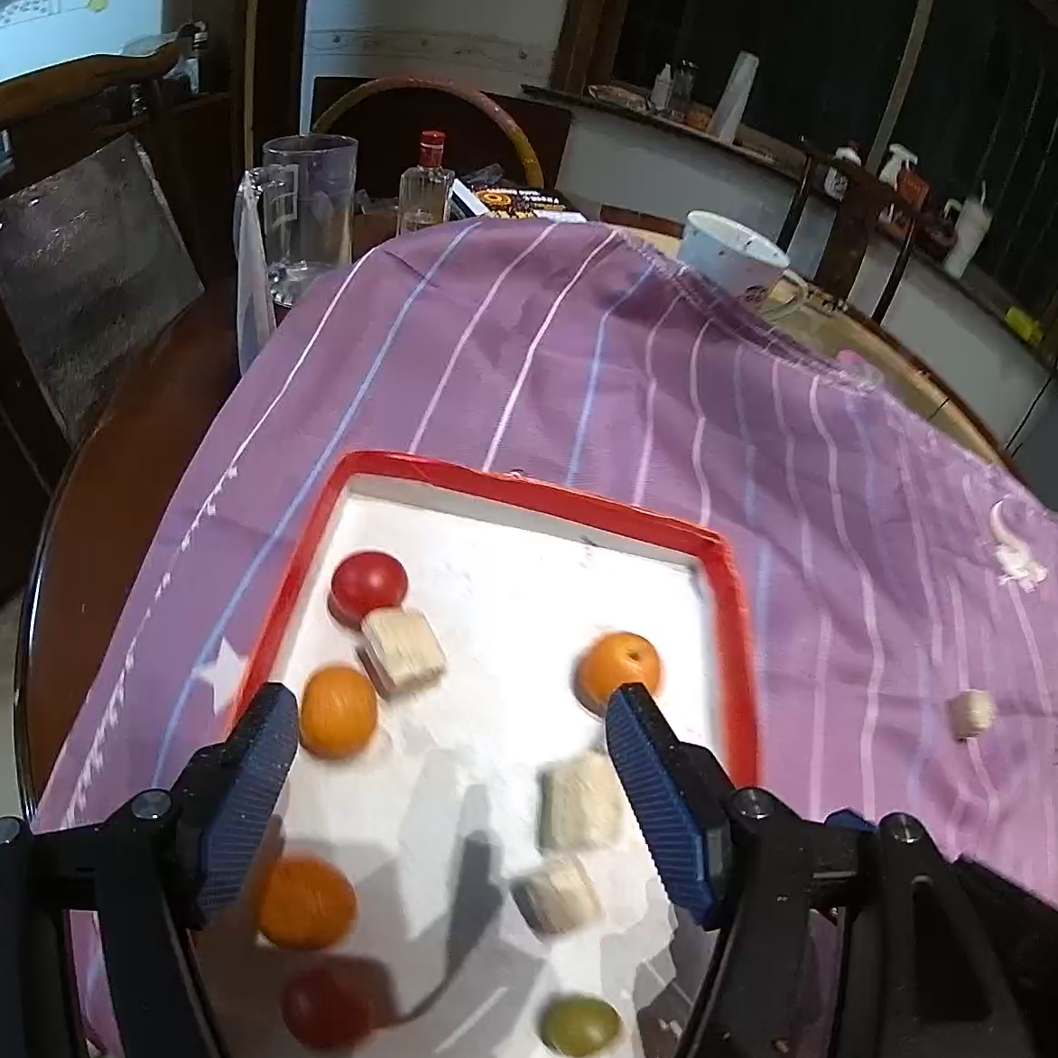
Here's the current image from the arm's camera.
The real width of the red tomato at column 367, row 583 is roughly 3.4 centimeters.
Of the tray at column 518, row 567 and the red tomato at column 367, row 583, the more distant from the viewpoint is the tray.
